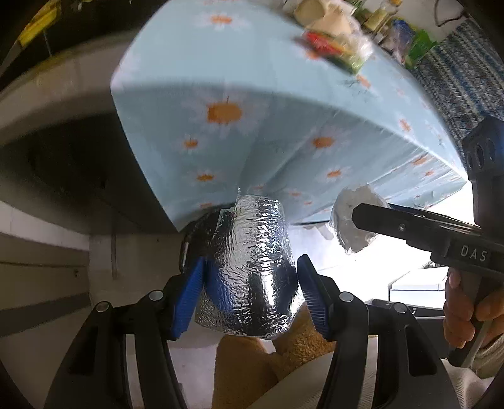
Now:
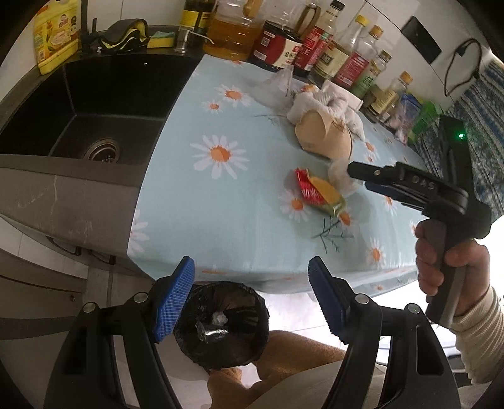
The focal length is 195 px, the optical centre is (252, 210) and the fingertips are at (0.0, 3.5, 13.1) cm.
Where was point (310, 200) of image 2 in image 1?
[325, 51]
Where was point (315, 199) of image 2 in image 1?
[330, 48]
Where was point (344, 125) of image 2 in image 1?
[341, 11]
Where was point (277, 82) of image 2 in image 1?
out of view
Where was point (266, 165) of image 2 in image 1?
[271, 28]
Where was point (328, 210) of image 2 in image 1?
[346, 63]
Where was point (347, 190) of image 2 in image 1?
[359, 51]
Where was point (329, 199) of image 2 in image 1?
[344, 50]
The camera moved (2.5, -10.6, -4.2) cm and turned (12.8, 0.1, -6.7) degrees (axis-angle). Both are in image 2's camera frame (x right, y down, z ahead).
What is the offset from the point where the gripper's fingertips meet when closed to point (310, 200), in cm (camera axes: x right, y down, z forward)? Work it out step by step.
Same point in image 1: (325, 51)
Lens distortion: too large to triangulate
Estimated depth ≈ 21.1 cm
Right of the camera ≈ 6.5 cm
Down from the camera ≈ -1.1 cm
Offset = (right, down, depth) − fingertips = (6.5, -1.1, 21.1) − (0.0, 3.5, 13.1) = (6.5, -4.6, 8.0) cm
Between the fingers? no
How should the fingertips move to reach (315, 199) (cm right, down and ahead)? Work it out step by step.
Same point in image 1: (330, 48)
Lens distortion: too large to triangulate
Estimated depth ≈ 20.9 cm
Right of the camera ≈ 7.0 cm
Down from the camera ≈ -1.2 cm
Offset = (right, down, depth) − fingertips = (7.0, -1.2, 20.9) − (0.0, 3.5, 13.1) = (7.0, -4.7, 7.8) cm
Between the fingers? no
